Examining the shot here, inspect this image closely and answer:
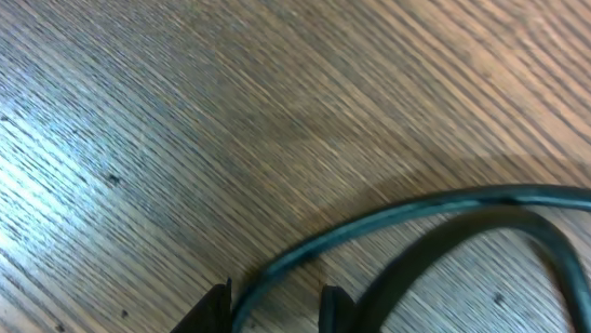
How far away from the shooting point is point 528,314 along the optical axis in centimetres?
9.9

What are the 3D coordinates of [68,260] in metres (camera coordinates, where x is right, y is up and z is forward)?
(-0.067, -0.028, 0.099)

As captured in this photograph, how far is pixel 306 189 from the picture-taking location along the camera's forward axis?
0.318 ft

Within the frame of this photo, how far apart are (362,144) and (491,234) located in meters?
0.04

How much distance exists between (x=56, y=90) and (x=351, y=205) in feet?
0.29

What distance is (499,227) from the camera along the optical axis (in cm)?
9.5

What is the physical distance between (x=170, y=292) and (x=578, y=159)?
0.389 feet

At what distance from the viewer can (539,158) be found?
0.10 meters

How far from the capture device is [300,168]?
0.10 m

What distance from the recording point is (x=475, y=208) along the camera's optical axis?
96 millimetres

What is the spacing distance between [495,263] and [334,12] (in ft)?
0.27

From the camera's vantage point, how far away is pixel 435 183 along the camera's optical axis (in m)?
0.10

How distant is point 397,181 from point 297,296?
1.69 inches

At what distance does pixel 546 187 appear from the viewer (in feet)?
0.31

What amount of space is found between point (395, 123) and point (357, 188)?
2.0cm

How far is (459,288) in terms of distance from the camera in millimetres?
99

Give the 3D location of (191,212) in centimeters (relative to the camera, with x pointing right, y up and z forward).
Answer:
(-2.9, -1.3, 9.8)

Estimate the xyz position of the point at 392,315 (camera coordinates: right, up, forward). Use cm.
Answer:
(2.8, -4.2, 9.9)
